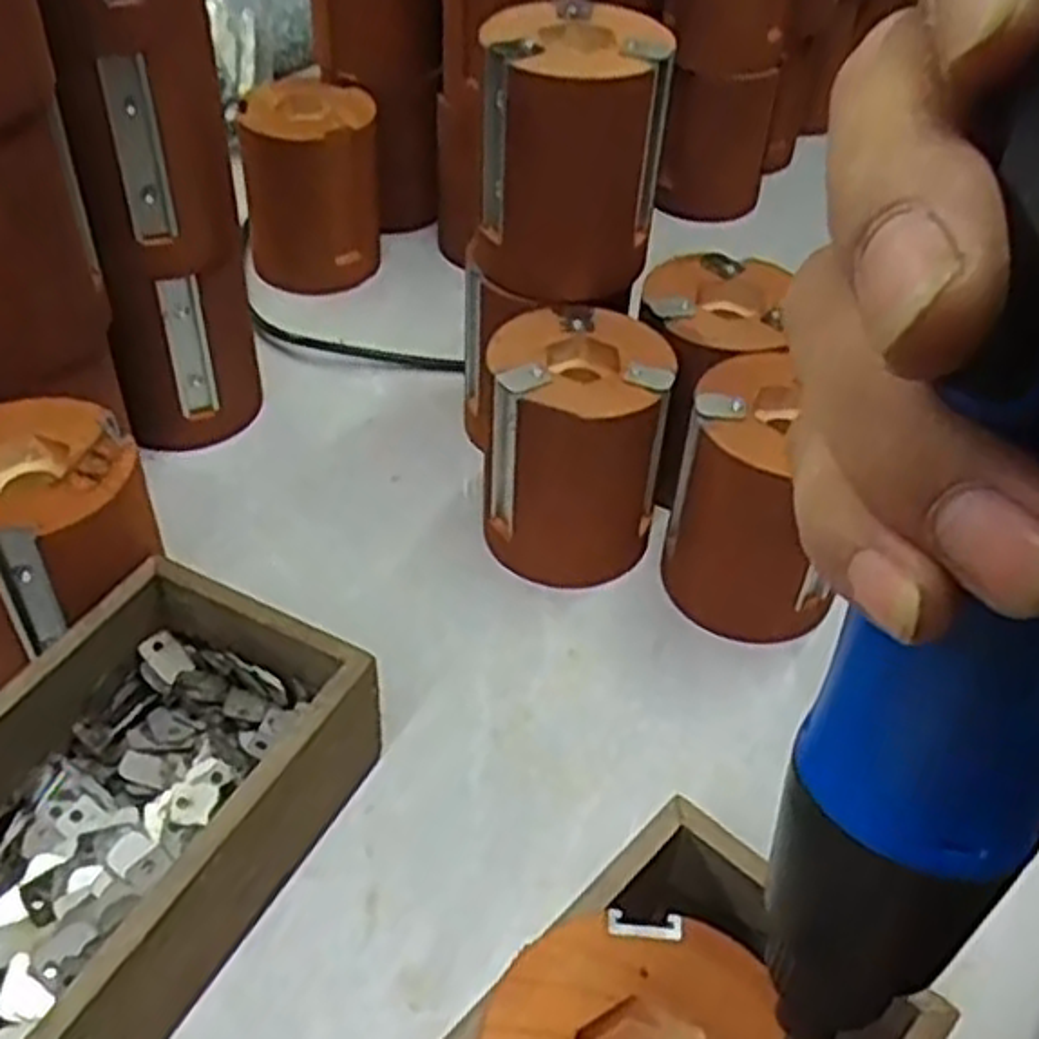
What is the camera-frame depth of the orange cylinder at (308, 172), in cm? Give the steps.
Opposite edges: (304, 77), (312, 294)
Real span parallel to the image plane ≈ 13.1 cm
Span in pixels = √((312 - 304)² + (294 - 77)²) = 217 px
Focal length ≈ 1080 px
Depth = focal length × real span / span in pixels = 1080 × 13.1 / 217 = 65.2 cm
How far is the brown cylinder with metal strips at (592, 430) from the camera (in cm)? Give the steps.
Opposite edges: (580, 307), (580, 587)
Real span parallel to the image plane ≈ 12.5 cm
Span in pixels = 587 - 307 = 280 px
Depth = focal length × real span / span in pixels = 1080 × 12.5 / 280 = 48.2 cm
